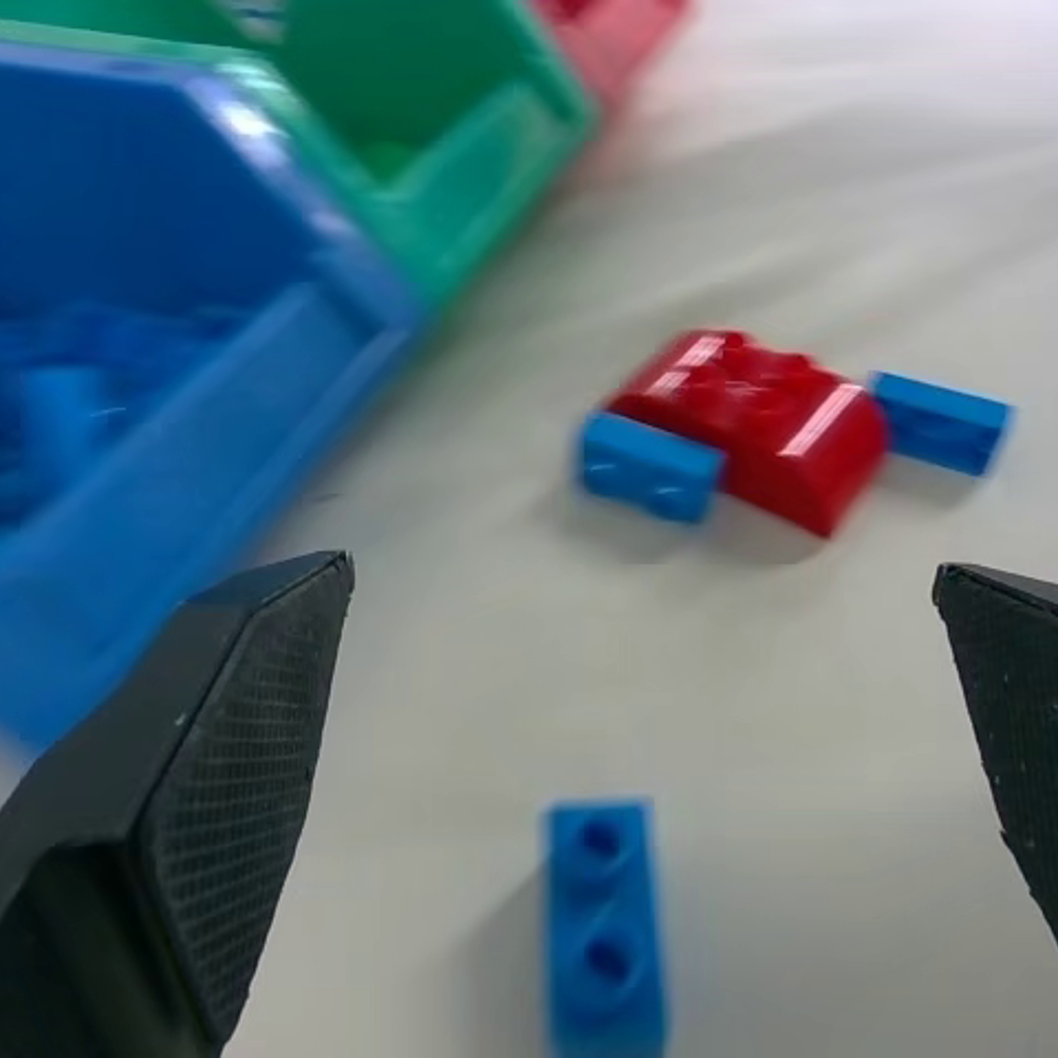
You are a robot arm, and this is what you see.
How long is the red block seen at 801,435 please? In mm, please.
About 57 mm.
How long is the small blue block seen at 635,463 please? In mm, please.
About 31 mm.
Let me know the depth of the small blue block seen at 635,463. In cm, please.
About 19.1 cm.
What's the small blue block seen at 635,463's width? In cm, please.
About 1.7 cm.
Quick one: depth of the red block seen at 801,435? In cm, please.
About 18.5 cm.
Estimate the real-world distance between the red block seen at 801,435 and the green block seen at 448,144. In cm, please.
About 12.2 cm.
